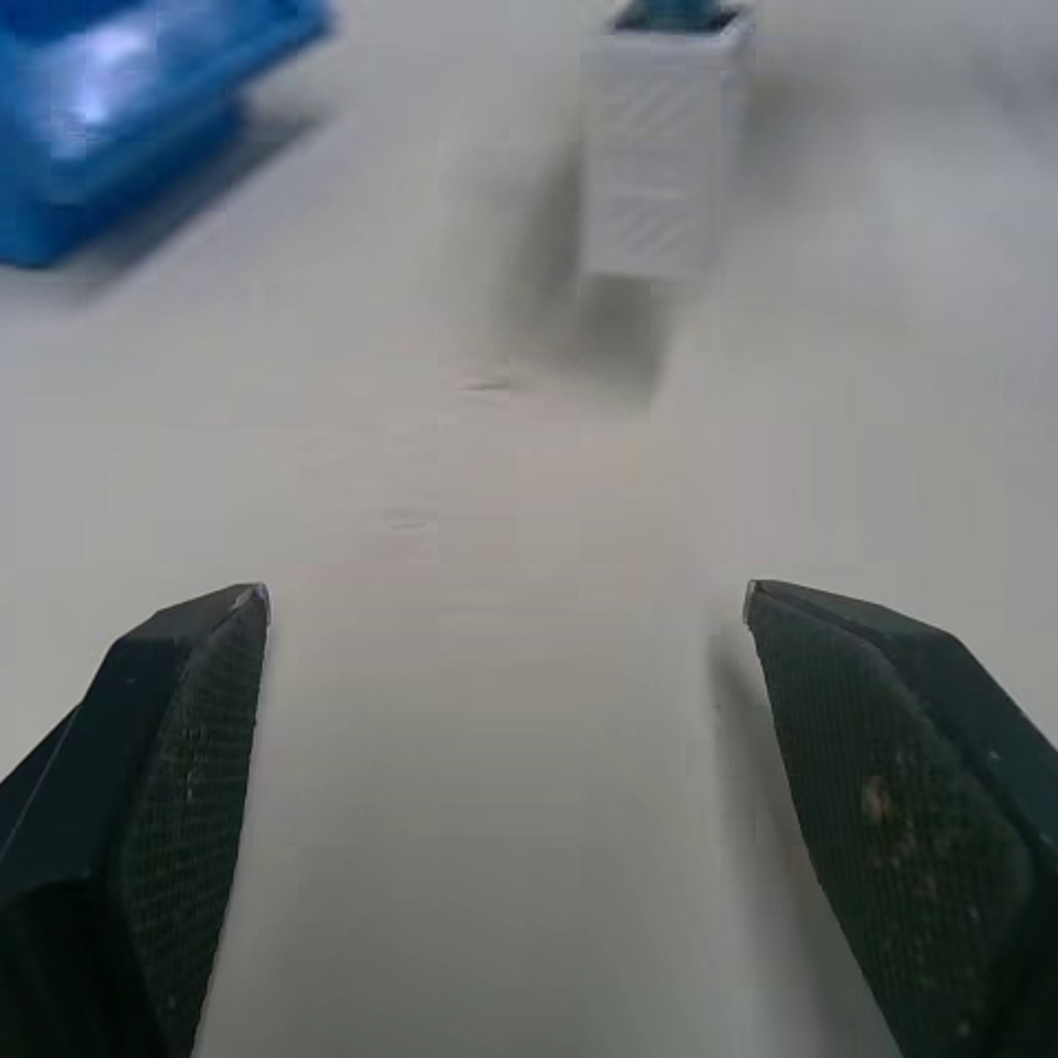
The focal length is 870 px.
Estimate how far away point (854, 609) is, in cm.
8.4
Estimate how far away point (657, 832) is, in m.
0.09
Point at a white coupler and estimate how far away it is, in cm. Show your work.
Pixel: (666, 137)
Opposite edges: (583, 132), (732, 147)
Size in pixels = √((732 - 583)² + (147 - 132)²) = 150 px
Physical size ≈ 2.2 cm
Depth = focal length × physical size / size in pixels = 870 × 2.2 / 150 = 12.8 cm
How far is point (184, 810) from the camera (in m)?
0.07
